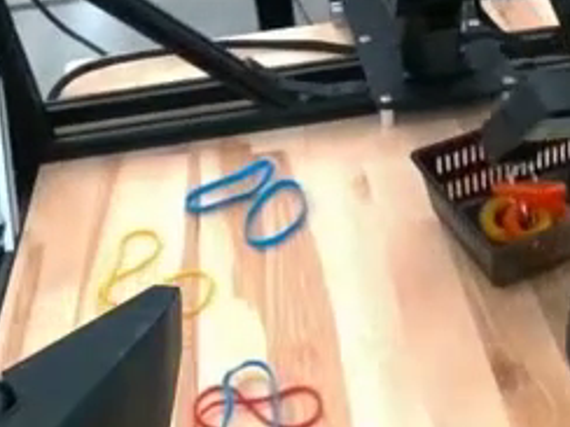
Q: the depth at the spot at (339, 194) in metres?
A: 0.598 m
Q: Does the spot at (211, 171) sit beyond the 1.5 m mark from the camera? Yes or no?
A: no
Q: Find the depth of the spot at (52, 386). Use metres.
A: 0.074 m
